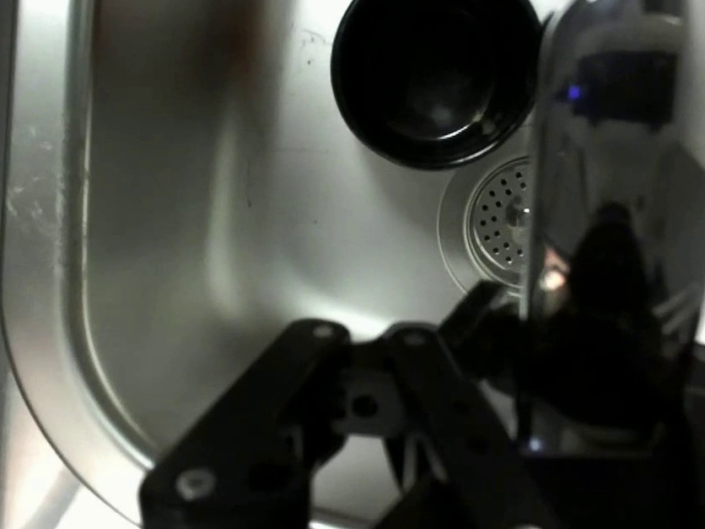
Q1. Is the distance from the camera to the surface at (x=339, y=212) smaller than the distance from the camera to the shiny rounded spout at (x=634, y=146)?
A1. nope

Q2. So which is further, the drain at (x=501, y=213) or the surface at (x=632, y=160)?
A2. the drain at (x=501, y=213)

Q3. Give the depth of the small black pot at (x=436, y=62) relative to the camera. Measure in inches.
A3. about 14 inches

